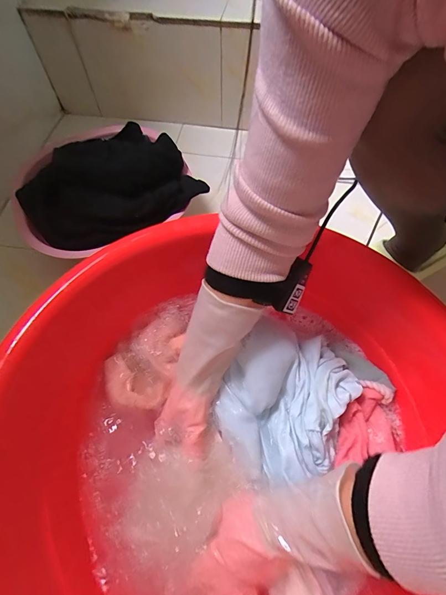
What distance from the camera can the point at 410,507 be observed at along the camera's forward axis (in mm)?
221

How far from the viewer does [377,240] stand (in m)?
0.62

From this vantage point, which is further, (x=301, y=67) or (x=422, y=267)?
(x=422, y=267)

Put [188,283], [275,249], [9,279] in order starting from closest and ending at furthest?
[275,249] < [188,283] < [9,279]

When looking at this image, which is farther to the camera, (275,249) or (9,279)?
(9,279)

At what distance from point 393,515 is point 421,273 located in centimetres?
47.7

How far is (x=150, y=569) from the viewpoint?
1.139 feet

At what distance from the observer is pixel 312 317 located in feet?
1.62

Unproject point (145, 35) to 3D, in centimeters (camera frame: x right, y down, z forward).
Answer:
(-17.3, -58.1, 69.1)

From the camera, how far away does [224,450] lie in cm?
40.3

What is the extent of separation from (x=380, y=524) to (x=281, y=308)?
232 mm

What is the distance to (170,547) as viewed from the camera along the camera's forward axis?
0.35 metres

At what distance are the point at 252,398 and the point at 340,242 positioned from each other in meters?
0.23

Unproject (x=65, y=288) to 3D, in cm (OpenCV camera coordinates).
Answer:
(-18.8, -1.0, 37.1)

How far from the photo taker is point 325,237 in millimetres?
396

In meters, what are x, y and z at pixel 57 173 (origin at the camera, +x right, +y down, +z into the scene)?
(-0.266, -0.200, 0.501)

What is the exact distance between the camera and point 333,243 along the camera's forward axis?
0.40 metres

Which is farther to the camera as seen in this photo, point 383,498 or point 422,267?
point 422,267

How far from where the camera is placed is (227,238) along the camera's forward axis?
0.33 m

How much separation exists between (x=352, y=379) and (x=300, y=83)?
0.35 m

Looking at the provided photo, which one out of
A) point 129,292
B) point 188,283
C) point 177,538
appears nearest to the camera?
point 177,538

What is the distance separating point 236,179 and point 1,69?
67.1 cm
